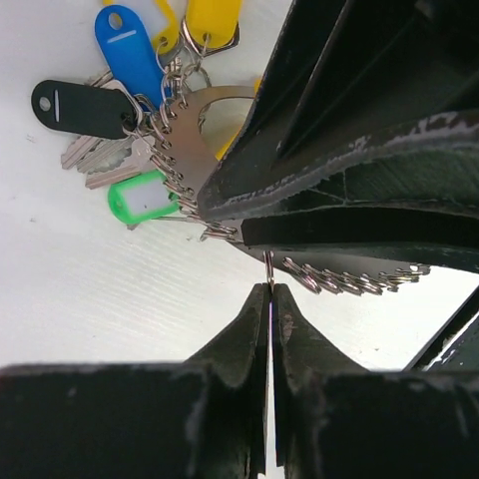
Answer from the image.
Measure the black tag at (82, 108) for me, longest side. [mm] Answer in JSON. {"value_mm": 46}
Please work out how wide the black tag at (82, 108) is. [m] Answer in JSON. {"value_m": 0.022}
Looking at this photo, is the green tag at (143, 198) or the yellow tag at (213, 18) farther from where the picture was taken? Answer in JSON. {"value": "green tag"}
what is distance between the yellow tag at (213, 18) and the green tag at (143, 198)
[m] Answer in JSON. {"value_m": 0.090}
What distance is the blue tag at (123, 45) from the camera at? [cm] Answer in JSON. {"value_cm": 16.3}
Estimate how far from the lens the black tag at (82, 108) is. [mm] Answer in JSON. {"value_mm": 174}
